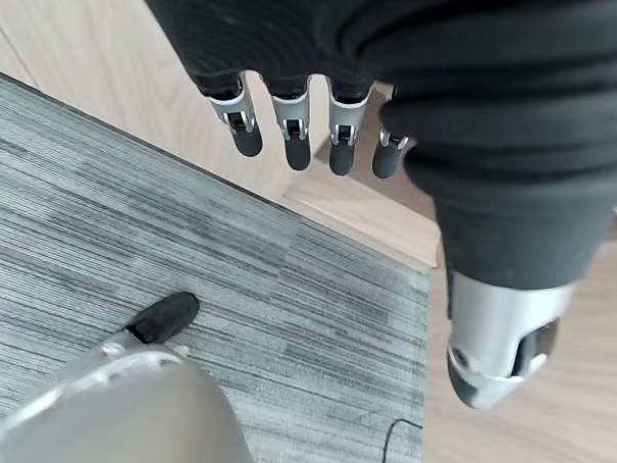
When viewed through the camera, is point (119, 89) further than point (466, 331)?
Yes

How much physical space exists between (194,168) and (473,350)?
0.642 metres

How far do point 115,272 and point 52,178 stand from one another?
0.608 ft

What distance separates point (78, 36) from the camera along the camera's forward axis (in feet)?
1.324

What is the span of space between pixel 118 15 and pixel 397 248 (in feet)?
1.925

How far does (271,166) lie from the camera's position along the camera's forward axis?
0.566m

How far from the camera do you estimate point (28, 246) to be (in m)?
0.522

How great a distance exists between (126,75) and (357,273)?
53.5cm

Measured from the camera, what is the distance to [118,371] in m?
0.205

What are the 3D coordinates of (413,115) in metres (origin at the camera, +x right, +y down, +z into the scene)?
(0.018, -0.020, 0.056)

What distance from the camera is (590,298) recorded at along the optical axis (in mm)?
435

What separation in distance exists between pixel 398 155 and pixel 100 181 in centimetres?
58.6

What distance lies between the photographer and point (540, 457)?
16.95 inches

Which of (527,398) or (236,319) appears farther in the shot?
(236,319)

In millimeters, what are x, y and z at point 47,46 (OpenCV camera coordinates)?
(-343, -243, 445)

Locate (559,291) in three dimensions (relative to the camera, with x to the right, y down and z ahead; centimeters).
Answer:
(4.6, 1.1, 5.8)

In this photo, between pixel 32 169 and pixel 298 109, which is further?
pixel 32 169

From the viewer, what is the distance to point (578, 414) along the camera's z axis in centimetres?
40.5

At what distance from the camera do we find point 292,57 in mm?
70

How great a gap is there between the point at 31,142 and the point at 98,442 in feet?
1.984

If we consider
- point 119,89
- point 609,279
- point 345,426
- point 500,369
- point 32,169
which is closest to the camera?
point 500,369

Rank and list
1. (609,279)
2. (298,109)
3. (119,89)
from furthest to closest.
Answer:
(119,89) > (609,279) > (298,109)

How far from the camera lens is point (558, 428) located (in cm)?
42.1
